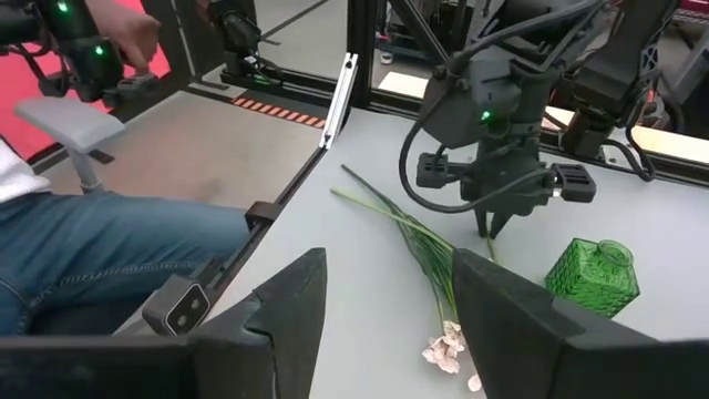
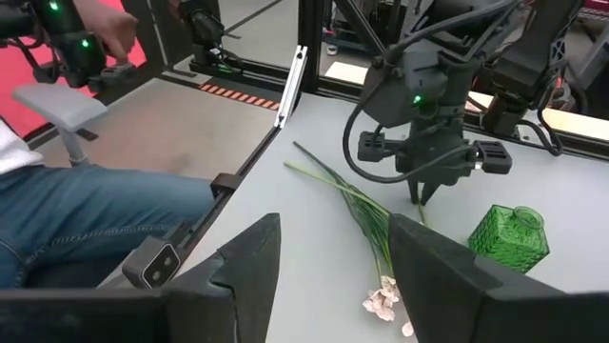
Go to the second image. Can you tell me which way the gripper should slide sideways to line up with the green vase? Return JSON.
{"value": "right"}
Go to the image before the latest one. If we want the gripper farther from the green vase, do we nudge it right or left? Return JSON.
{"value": "left"}
